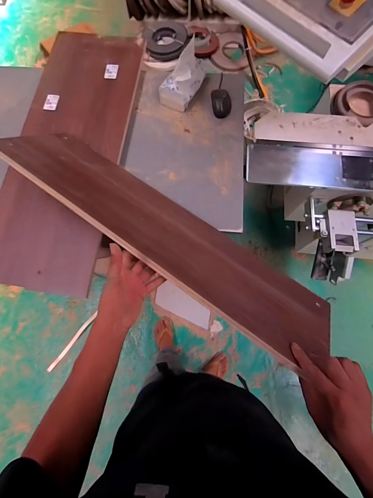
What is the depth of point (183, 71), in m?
0.78
